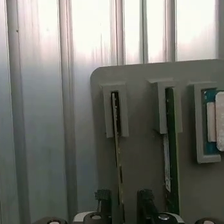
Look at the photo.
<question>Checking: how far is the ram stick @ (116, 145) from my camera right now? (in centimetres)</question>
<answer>17.3 centimetres, roughly.</answer>
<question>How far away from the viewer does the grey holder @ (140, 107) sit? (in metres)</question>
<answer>Depth: 0.187 metres.</answer>
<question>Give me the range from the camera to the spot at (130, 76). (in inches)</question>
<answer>Close to 7.4 inches.</answer>
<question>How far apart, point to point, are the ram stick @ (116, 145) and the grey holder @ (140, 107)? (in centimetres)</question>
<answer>Best guess: 3.5 centimetres.</answer>
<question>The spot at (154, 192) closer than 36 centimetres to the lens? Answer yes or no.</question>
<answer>Yes</answer>
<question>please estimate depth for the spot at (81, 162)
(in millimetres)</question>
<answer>It's 196 millimetres away.</answer>
